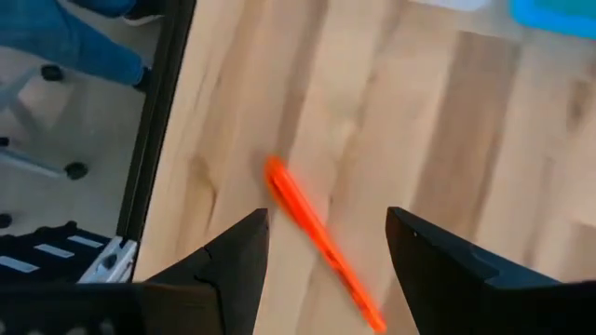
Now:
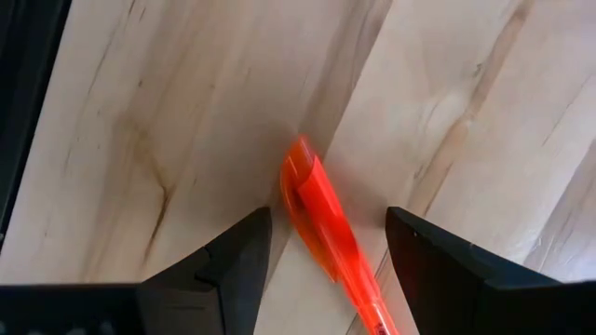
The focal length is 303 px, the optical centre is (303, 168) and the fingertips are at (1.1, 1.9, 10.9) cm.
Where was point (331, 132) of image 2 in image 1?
[292, 152]
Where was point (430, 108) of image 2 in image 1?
[336, 131]
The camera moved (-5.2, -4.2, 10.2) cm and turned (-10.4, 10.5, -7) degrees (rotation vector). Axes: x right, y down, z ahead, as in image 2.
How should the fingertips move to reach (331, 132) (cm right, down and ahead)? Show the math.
Same point in image 1: (292, 152)
Lens distortion: small
Without the rotation = (292, 152) rotated by (10.4, -10.5, 7) degrees = (240, 90)
Parallax in x = 240 − 331 = -91 px
Pixels from centre = 240 − 303 = -63 px
Depth = (focal length × move right − pixels from centre × move ahead) / parallax = (303 × (-5.2) − (-63) × 10.2) / (-91) = (-1575.6 − (-642.6)) / (-91) = -933 / (-91) = 10.3 cm
Right of the camera = (x − centre x) × depth / focal length = (331 − 303) × 10.3 / 303 = 1.0 cm
Down from the camera = (y − centre y) × depth / focal length = (132 − 168) × 10.3 / 303 = -1.2 cm
Offset = (right, down, depth) − fingertips = (1.0, -1.2, 10.3) − (1.1, 1.9, 10.9) = (-0.1, -3.1, -0.6) cm
Would the fingertips close on that exact spot? no
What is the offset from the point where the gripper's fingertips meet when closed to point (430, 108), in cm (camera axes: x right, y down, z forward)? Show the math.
Same point in image 1: (336, 131)
Lens distortion: small
Without the rotation = (336, 131) rotated by (10.4, -10.5, 7) degrees = (288, 75)
Parallax in x = 288 − 430 = -142 px
Pixels from centre = 288 − 303 = -15 px
Depth = (focal length × move right − pixels from centre × move ahead) / parallax = (303 × (-5.2) − (-15) × 10.2) / (-142) = (-1575.6 − (-153)) / (-142) = -1422.6 / (-142) = 10.0 cm
Right of the camera = (x − centre x) × depth / focal length = (430 − 303) × 10.0 / 303 = 4.2 cm
Down from the camera = (y − centre y) × depth / focal length = (108 − 168) × 10.0 / 303 = -2.0 cm
Offset = (right, down, depth) − fingertips = (4.2, -2.0, 10.0) − (1.1, 1.9, 10.9) = (3.1, -3.9, -0.9) cm
Would the fingertips close on that exact spot? no
